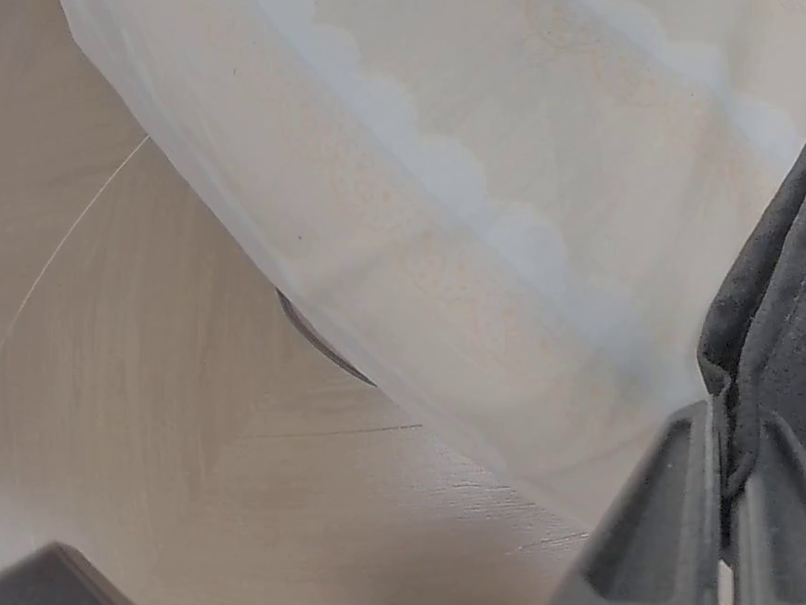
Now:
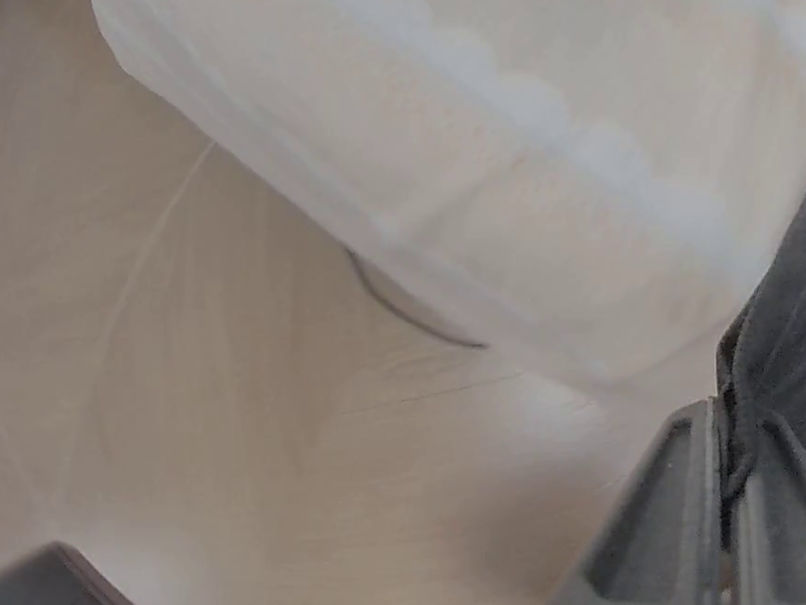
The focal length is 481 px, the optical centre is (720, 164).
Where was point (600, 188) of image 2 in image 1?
[510, 277]
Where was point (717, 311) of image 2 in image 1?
[624, 427]
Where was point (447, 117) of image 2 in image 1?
[356, 173]
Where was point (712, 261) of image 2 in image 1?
[625, 373]
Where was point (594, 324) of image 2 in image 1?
[492, 422]
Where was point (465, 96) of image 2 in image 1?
[379, 152]
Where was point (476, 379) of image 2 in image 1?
[390, 421]
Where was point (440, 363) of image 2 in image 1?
[354, 399]
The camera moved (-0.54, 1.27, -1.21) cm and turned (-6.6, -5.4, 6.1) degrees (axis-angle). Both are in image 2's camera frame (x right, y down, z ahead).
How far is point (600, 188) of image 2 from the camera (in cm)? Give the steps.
In image 1: (510, 277)
Lens distortion: too large to triangulate
Depth ≈ 13.0 cm
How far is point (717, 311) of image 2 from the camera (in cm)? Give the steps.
In image 1: (624, 427)
Lens distortion: too large to triangulate
Depth ≈ 12.5 cm
